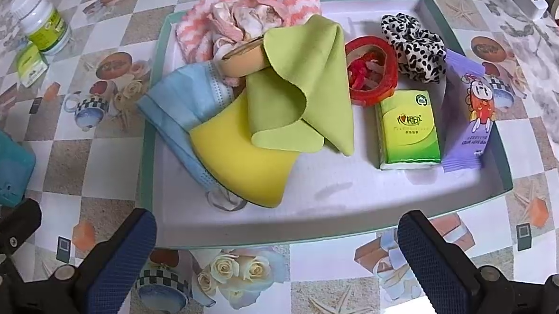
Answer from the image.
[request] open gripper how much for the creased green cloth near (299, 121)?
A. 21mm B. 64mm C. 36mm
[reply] B
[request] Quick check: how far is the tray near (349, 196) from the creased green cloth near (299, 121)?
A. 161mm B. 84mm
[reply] B
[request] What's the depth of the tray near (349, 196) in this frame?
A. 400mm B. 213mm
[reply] B
